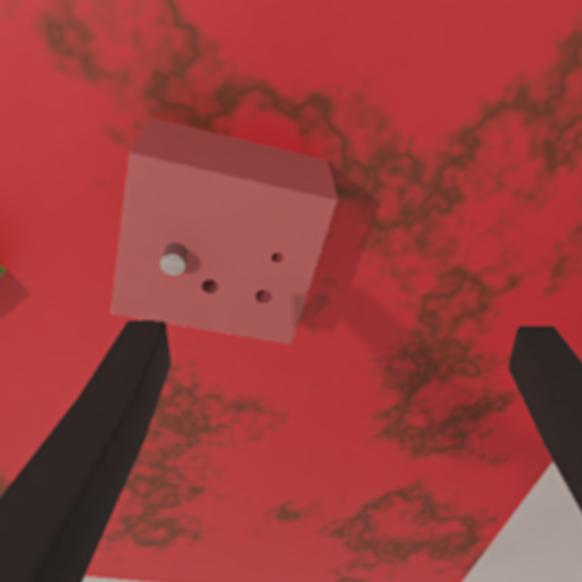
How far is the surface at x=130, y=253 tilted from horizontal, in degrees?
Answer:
0°
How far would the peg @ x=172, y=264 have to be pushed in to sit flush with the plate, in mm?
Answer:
8 mm
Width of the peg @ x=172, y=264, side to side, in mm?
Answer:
8 mm
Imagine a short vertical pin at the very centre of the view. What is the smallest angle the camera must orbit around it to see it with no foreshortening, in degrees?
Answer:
56°
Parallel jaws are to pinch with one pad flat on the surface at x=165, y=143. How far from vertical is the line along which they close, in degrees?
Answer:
90°
